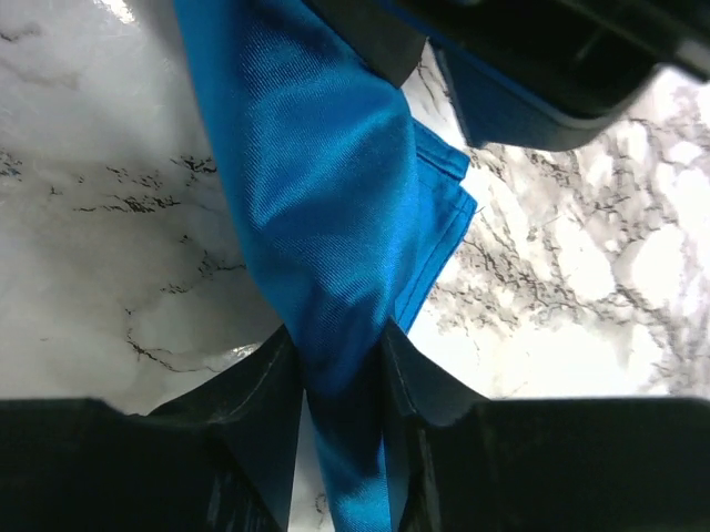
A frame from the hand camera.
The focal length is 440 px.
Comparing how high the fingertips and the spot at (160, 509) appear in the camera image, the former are higher.
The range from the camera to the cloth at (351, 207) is 114 millimetres.
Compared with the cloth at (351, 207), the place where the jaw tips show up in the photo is lower.
